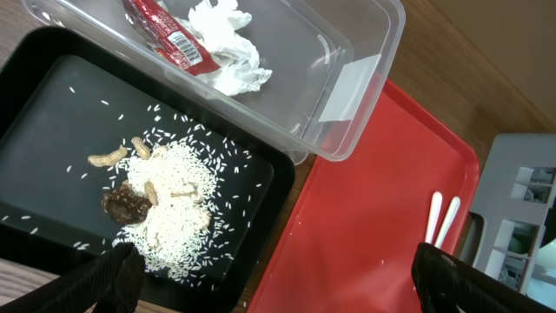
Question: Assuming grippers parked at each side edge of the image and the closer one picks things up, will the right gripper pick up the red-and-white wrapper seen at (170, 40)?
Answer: no

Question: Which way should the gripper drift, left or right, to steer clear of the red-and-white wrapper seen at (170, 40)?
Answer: right

